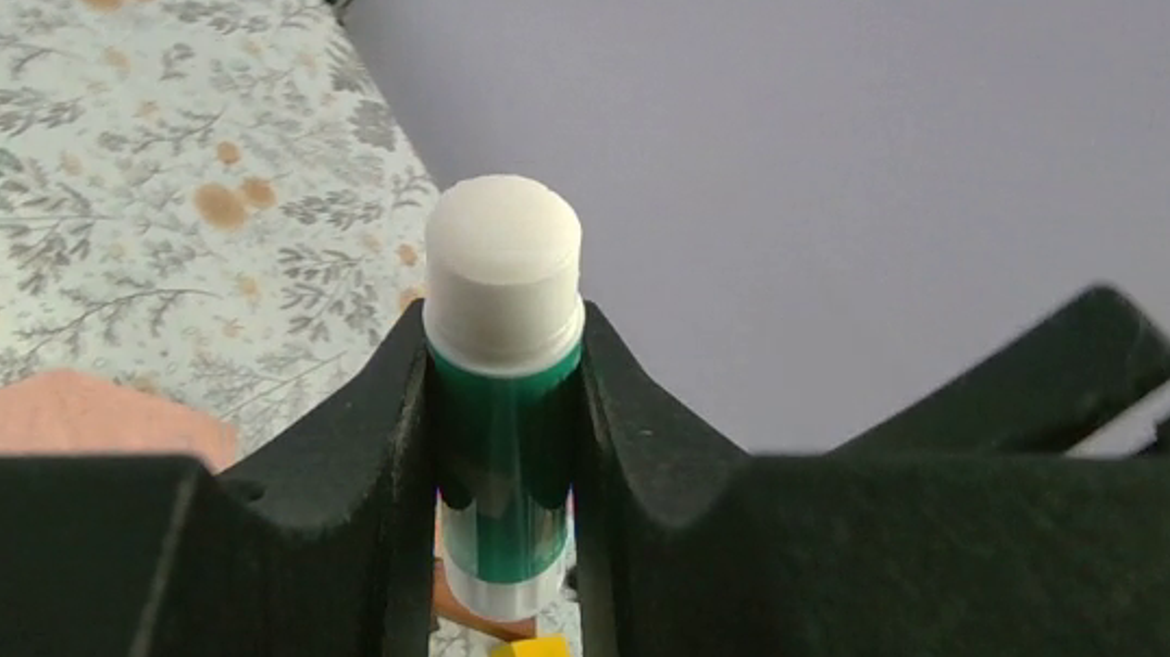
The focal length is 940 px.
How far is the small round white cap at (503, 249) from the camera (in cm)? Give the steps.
Actual size ≈ 2.3 cm
Edge pixels: (503, 175), (503, 375)
Size in pixels = 375 - 175 = 200 px
Depth = focal length × actual size / size in pixels = 940 × 2.3 / 200 = 10.8 cm
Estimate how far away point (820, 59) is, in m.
0.76
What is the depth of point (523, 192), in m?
0.11
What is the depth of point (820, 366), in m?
0.79
